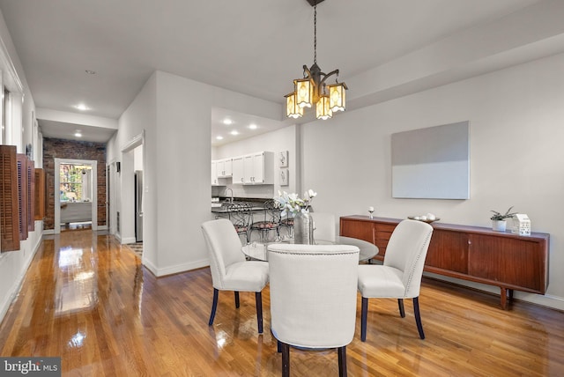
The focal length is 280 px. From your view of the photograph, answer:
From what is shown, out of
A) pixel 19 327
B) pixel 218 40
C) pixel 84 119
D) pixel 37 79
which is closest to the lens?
pixel 19 327

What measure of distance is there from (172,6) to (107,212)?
23.8 ft

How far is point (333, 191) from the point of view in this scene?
5.10m

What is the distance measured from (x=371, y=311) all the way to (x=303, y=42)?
3.04m

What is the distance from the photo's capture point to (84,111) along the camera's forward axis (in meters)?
6.02

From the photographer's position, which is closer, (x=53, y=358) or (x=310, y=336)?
(x=310, y=336)

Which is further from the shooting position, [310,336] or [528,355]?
[528,355]

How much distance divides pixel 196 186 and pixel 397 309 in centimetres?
316

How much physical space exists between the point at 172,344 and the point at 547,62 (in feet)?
14.8

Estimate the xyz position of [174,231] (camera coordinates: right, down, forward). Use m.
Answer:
(-1.58, 0.62, 4.03)

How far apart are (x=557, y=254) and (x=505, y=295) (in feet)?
2.21

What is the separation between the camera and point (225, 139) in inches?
296

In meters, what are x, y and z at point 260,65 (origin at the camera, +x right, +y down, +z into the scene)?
(-0.30, -1.69, 3.79)

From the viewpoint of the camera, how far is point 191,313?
9.11 ft

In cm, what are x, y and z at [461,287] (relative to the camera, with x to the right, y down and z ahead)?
(224, 124, 344)

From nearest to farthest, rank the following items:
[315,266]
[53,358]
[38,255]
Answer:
[315,266], [53,358], [38,255]

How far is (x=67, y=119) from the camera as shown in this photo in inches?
238

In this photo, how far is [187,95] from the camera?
13.7 ft

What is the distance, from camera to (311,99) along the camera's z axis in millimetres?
2369

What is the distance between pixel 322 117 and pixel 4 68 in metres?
3.16

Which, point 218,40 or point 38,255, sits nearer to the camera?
point 218,40

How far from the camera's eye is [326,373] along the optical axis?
1854mm

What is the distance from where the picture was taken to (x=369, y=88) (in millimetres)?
3922
